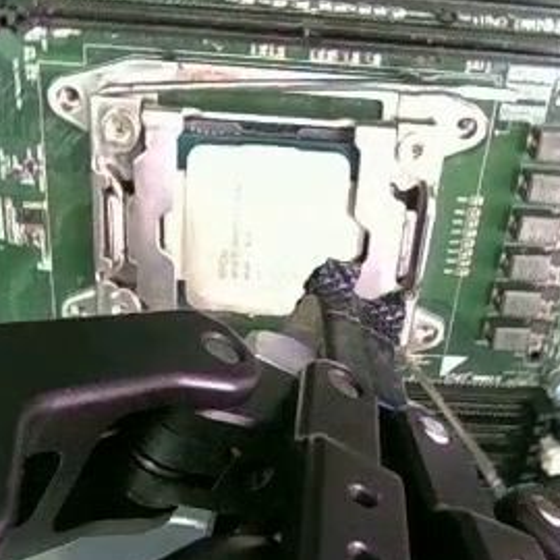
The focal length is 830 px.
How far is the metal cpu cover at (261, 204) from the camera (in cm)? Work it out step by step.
Real span ~ 5.9 cm
Edge pixels: (254, 315), (271, 71)
Span in pixels = sqrt((271 - 254)**2 + (315 - 71)**2) = 245 px
Depth = focal length * real span / span in pixels = 830 * 5.9 / 245 = 20.0 cm
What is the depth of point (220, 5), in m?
0.179
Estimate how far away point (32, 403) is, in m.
0.085
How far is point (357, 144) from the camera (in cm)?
18.9
